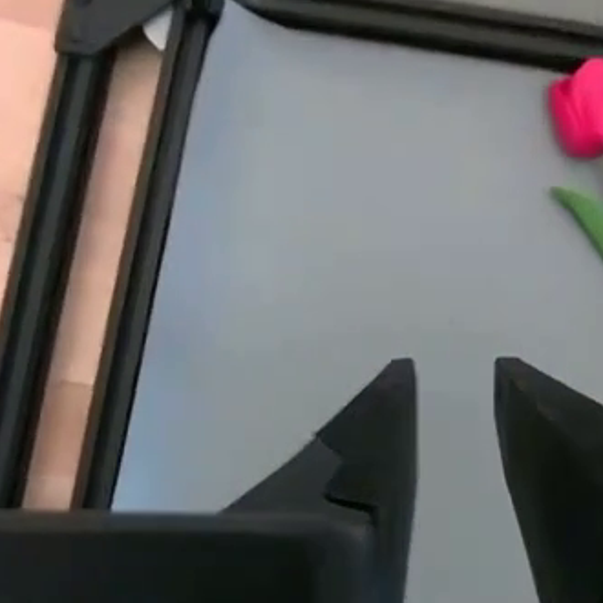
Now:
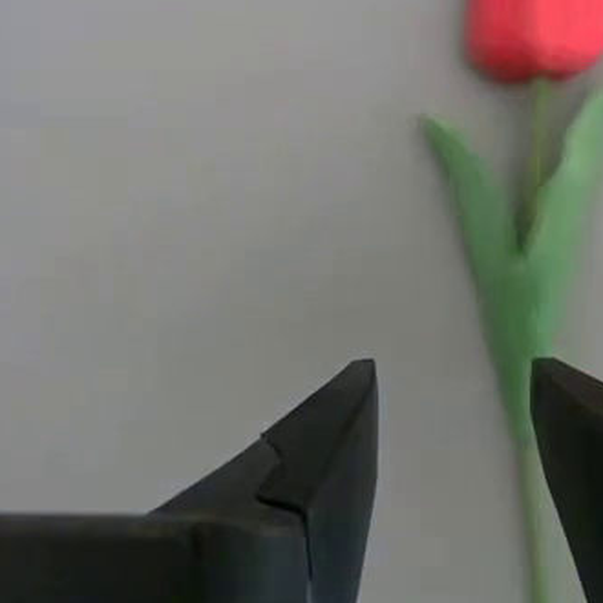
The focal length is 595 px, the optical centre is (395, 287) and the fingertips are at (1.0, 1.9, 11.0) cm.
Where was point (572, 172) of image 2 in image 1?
out of view
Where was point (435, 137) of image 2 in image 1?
[561, 196]
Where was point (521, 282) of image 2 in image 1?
out of view
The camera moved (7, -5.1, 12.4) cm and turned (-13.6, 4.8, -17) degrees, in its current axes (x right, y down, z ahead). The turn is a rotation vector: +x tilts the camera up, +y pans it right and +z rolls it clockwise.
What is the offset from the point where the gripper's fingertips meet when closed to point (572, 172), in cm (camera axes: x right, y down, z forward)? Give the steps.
Match in image 1: out of view, so can't triangulate
Depth by eye ≈ 17.4 cm
Right of the camera = (x - centre x) * depth / focal length = (572 - 395) * 17.4 / 595 = 5.2 cm
Down from the camera = (y - centre y) * depth / focal length = (172 - 287) * 17.4 / 595 = -3.4 cm
Offset = (right, down, depth) - fingertips = (5.2, -3.4, 17.4) - (1.0, 1.9, 11.0) = (4.2, -5.3, 6.4) cm
If I closed now, would that point be between the fingertips? no
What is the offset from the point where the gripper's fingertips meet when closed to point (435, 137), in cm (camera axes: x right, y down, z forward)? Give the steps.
Match in image 1: (561, 196)
Lens distortion: small
Without the rotation = (561, 196) rotated by (13.6, -4.8, 17) degrees = (558, 98)
Parallax in x = 558 - 435 = 123 px
Pixels from centre = 558 - 395 = 163 px
Depth = (focal length * move right - pixels from centre * move ahead) / parallax = (595 * 7 - 163 * 12.4) / 123 = (4165 - 2021.2) / 123 = 2143.8 / 123 = 17.4 cm
Right of the camera = (x - centre x) * depth / focal length = (435 - 395) * 17.4 / 595 = 1.2 cm
Down from the camera = (y - centre y) * depth / focal length = (137 - 287) * 17.4 / 595 = -4.4 cm
Offset = (right, down, depth) - fingertips = (1.2, -4.4, 17.4) - (1.0, 1.9, 11.0) = (0.2, -6.3, 6.4) cm
If I closed now, would that point be between the fingertips? no
